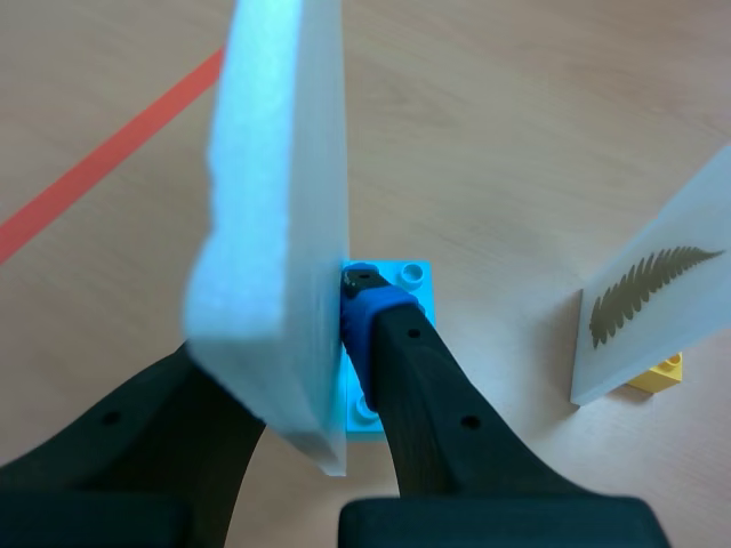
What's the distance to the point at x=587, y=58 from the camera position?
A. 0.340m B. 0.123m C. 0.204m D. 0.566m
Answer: A
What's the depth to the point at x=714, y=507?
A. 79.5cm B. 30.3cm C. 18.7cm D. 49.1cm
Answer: C
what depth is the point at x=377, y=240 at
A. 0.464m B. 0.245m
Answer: B
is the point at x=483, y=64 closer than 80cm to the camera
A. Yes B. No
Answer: A
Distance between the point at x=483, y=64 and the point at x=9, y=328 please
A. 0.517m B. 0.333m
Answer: B
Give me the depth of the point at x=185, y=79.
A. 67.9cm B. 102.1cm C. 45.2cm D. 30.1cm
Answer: D
